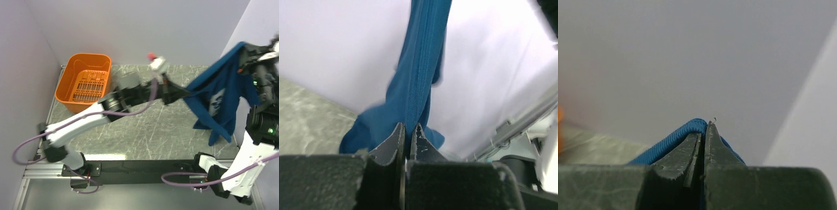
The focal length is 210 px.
What's the depth to pixel (675, 75)?
[A] 1.446m
[B] 0.726m
[B]
i need the depth for pixel (662, 38)
[A] 0.932m
[B] 1.308m
[C] 0.665m
[C]
What's the as-the-crow-flies distance from pixel (577, 49) to pixel (807, 29)?
[A] 0.730m
[B] 0.340m
[C] 0.158m
[D] 0.074m
[A]
